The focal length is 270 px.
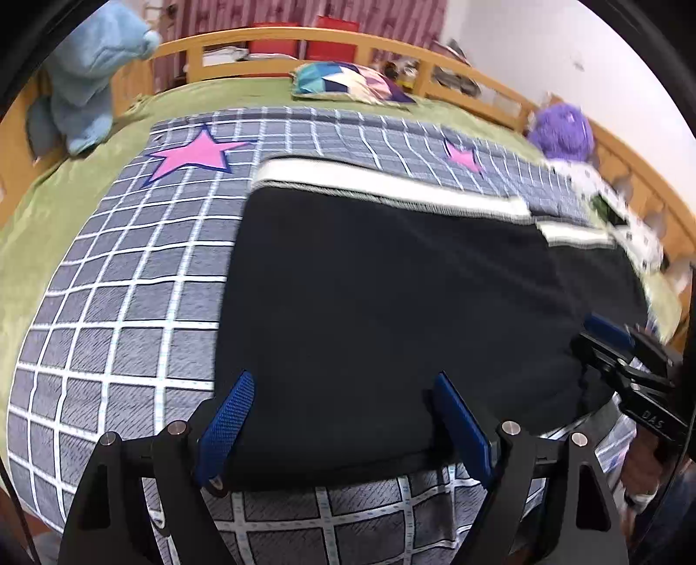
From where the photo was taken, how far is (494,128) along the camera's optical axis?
2.946 ft

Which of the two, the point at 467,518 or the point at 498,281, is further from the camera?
the point at 498,281

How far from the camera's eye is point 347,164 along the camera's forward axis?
222mm

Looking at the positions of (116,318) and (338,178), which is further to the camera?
(338,178)

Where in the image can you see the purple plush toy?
[561, 131]

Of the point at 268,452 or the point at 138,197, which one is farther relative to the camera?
the point at 138,197

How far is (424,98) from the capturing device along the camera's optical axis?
85.1cm

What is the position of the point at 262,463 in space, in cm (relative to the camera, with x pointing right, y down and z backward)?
(-3.7, 7.4, -10.3)

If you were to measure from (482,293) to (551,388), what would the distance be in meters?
0.089

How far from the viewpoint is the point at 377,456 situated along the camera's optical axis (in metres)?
0.113

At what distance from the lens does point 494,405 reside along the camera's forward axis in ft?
0.430

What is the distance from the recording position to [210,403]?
8.3 cm

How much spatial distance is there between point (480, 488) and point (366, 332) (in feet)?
0.402

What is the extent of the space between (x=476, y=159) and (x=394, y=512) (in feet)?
1.940

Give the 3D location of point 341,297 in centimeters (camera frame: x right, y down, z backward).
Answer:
(-0.1, -0.3, -16.2)

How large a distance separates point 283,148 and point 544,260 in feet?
1.164

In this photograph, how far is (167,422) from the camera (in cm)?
11.4

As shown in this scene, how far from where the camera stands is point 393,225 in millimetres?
201
